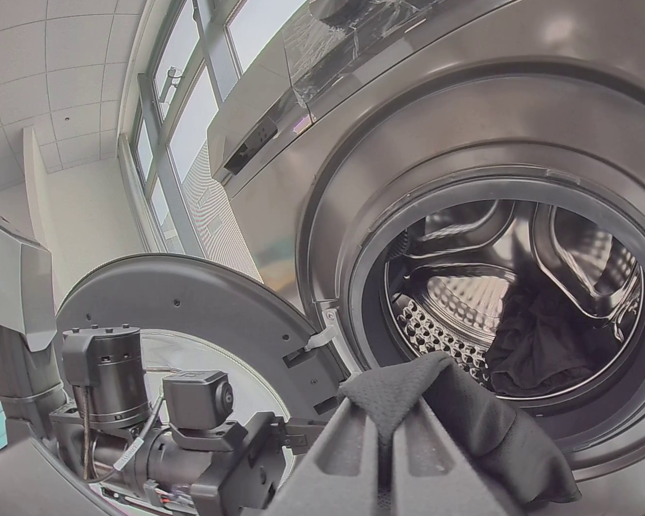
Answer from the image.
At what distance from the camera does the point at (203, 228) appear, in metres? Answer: 2.345 metres
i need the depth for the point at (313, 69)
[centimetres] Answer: 18.5 centimetres
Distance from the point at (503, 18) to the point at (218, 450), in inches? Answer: 12.1 inches
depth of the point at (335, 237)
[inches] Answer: 10.5 inches
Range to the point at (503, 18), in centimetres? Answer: 8.8 centimetres
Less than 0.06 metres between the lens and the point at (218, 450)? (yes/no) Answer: no
